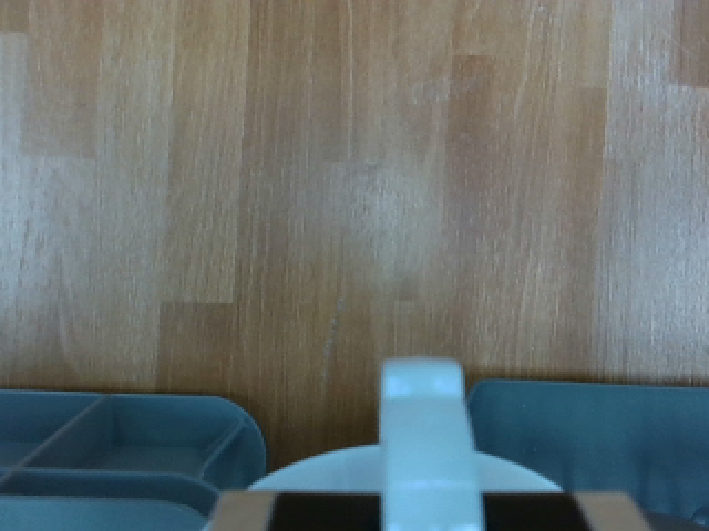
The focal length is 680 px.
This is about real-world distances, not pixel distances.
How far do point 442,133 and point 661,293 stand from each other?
114mm

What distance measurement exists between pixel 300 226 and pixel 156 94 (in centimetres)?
7.4

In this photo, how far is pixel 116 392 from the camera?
0.852ft

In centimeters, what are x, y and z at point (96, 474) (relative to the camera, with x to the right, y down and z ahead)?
(-6.4, 5.0, 16.2)

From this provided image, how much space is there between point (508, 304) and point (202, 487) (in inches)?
6.08

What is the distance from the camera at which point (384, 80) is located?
0.889 feet

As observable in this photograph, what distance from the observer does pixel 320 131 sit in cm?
26.8

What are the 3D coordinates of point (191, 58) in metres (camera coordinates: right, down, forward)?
(-0.067, -0.079, 0.262)

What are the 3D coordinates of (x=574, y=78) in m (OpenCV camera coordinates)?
(0.086, -0.076, 0.280)

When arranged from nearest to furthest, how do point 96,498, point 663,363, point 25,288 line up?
point 96,498
point 25,288
point 663,363

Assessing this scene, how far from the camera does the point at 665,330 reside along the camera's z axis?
286mm

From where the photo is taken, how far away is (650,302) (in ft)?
0.935

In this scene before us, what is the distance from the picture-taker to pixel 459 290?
27.5cm

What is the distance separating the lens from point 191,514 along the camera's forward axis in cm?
14.7

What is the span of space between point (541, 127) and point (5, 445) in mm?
235

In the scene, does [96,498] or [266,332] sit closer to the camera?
[96,498]

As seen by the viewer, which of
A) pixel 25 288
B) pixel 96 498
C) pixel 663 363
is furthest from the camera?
pixel 663 363

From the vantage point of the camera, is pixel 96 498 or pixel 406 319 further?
pixel 406 319

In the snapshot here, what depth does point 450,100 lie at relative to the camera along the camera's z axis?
274 mm

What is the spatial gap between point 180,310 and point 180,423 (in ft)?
0.140

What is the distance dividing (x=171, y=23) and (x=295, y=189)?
0.078m

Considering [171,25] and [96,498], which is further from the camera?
[171,25]

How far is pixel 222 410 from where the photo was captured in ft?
0.825
